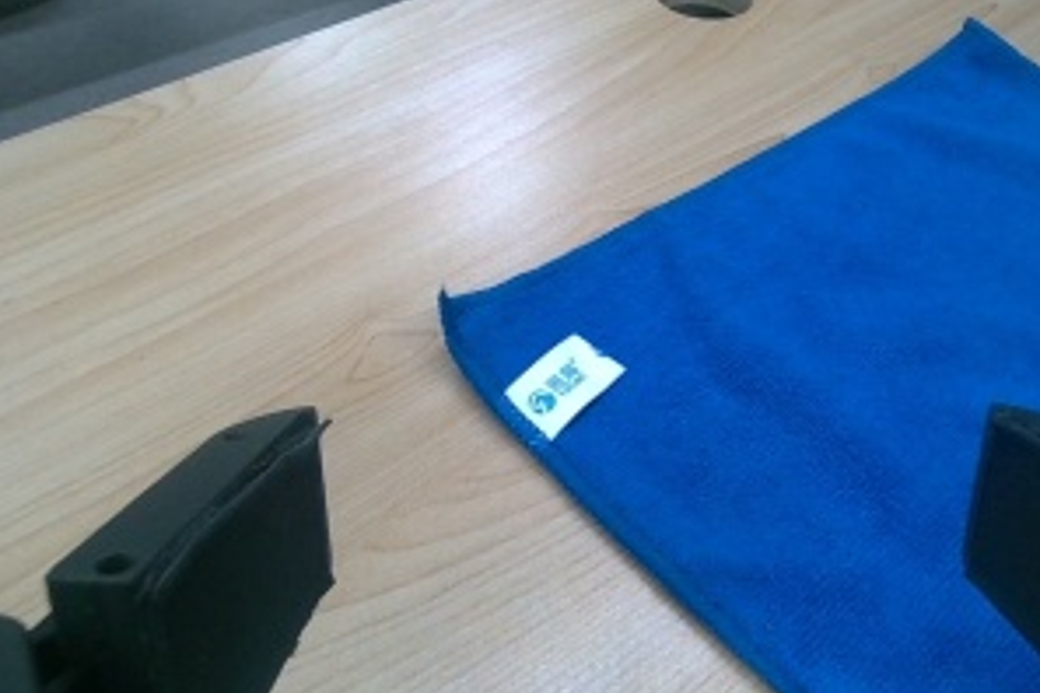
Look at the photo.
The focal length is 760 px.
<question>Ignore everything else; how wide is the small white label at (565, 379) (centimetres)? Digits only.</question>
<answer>2</answer>
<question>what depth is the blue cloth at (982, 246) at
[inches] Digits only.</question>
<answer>11</answer>
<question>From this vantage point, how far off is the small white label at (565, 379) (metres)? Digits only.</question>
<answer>0.23</answer>
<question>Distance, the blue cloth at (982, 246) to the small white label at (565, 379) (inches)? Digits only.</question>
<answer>6</answer>
